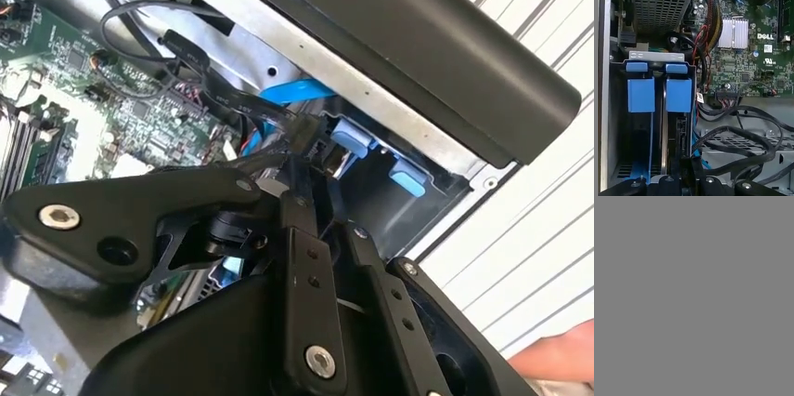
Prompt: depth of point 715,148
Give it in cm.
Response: 24.7 centimetres

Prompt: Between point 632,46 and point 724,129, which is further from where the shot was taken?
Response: point 724,129

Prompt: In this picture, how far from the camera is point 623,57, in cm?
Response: 17.9 centimetres

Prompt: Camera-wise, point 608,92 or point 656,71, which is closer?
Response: point 608,92

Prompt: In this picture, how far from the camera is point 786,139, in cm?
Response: 32.2 centimetres

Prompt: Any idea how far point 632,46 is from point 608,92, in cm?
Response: 5.7 centimetres

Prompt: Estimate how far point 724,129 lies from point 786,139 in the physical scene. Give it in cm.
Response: 8.8 centimetres

